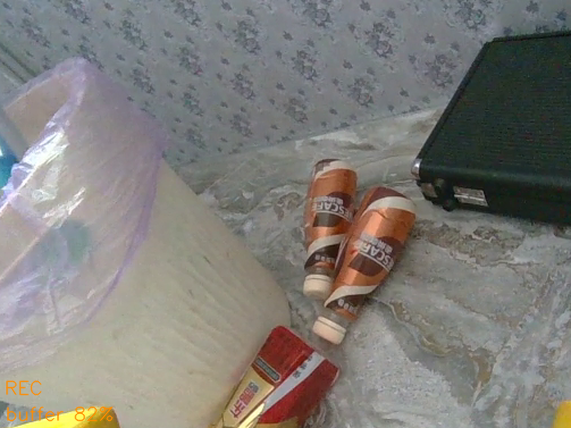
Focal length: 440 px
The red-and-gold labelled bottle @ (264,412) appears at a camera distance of 38.0cm.
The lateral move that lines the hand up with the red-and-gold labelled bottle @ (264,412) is 5.8cm to the left.
